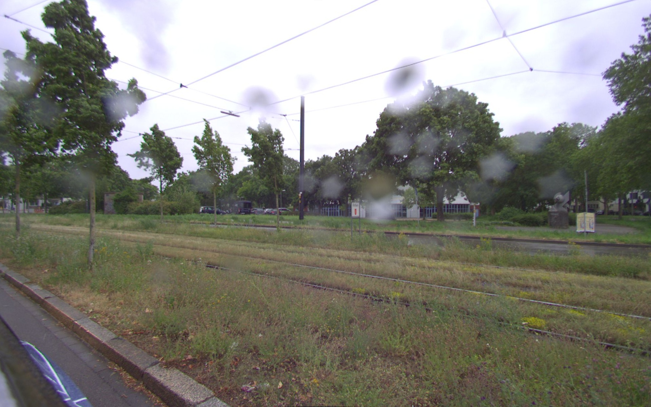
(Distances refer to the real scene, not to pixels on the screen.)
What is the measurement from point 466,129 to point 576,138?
4688 cm

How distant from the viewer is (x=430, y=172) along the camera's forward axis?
89.7 feet

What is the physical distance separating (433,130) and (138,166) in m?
21.9

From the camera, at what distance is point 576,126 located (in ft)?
208

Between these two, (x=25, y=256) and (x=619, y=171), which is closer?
(x=25, y=256)

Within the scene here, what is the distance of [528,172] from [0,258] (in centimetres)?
5338

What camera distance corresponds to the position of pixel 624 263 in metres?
7.62

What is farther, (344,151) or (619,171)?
(344,151)

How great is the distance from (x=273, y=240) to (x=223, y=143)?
28.3ft

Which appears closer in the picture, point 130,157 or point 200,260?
point 200,260

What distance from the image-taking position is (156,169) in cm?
2368

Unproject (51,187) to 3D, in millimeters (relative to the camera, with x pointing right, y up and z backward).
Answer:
(-42741, 2324, -53636)

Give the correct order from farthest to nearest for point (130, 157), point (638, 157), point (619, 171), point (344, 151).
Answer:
point (344, 151) > point (619, 171) > point (638, 157) > point (130, 157)

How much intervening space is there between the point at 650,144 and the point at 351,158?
94.1ft

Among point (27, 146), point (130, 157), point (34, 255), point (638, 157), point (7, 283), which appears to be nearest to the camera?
point (7, 283)

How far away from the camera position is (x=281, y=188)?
17.8 m

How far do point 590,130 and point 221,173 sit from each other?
69.9 m

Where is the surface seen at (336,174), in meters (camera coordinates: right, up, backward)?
(2.07, 3.53, -44.02)

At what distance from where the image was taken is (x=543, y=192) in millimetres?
47195

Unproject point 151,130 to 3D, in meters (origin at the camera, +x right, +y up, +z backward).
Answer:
(-12.10, 5.02, -24.17)

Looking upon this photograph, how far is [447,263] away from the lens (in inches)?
351

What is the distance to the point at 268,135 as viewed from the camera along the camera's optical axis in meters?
17.7

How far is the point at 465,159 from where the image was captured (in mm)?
26712
